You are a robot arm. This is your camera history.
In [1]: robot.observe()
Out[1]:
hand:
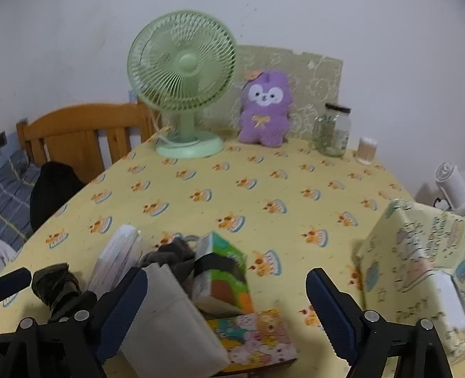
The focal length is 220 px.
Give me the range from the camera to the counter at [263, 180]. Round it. ~40 cm
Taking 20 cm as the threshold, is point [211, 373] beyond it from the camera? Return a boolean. false
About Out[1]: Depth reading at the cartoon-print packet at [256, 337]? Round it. ~13 cm
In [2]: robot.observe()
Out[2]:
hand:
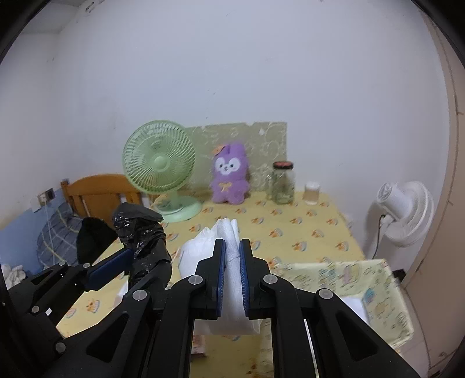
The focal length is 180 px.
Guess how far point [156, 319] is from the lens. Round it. ~6 cm
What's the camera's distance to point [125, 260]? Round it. ~13 cm
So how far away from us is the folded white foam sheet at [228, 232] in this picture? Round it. ~12 cm
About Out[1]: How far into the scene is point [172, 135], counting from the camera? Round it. ~53 cm
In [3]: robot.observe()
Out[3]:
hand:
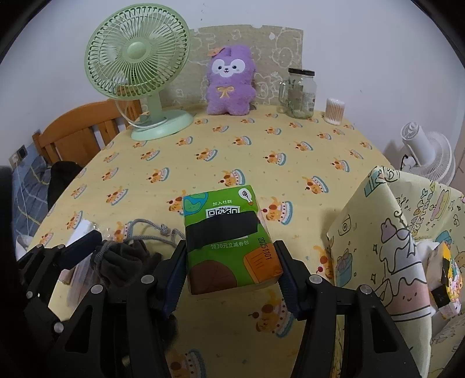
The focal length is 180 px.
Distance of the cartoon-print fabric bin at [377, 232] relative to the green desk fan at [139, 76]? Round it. ~40 cm
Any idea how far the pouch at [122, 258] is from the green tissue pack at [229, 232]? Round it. ~10 cm
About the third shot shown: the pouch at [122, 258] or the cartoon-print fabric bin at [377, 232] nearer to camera the cartoon-print fabric bin
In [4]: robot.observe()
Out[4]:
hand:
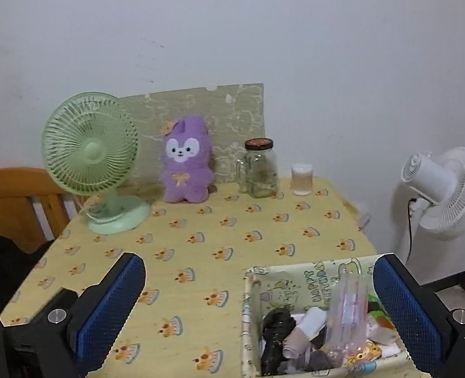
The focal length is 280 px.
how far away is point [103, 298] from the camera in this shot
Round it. ~8 cm
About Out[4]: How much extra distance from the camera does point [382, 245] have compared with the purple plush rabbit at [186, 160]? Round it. ~24 cm
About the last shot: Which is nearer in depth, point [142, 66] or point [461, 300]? point [142, 66]
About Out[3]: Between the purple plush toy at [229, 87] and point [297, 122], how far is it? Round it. ~20 cm
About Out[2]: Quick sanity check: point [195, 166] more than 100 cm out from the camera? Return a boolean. false
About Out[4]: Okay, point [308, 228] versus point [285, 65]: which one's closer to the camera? point [308, 228]
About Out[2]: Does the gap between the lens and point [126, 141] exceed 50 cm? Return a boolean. true
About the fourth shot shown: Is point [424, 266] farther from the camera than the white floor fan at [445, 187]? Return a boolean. true
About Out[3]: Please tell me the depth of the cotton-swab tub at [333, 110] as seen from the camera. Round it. ~39 cm
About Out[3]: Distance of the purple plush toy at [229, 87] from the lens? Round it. ~40 cm
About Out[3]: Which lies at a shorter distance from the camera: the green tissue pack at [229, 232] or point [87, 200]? the green tissue pack at [229, 232]
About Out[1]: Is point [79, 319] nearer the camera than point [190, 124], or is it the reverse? point [79, 319]
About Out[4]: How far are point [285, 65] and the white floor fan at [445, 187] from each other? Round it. ~57 cm
